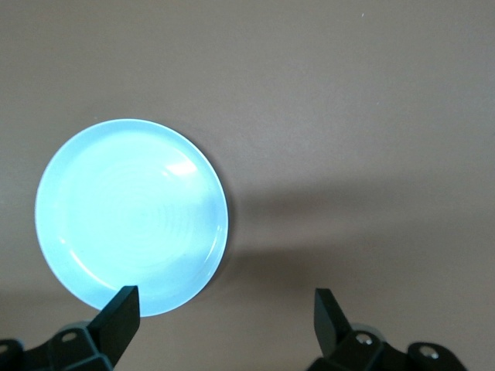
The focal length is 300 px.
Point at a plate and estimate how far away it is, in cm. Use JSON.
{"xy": [131, 208], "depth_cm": 29.1}
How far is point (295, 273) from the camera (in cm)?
28.1
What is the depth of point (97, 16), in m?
0.285
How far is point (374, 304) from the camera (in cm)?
27.5
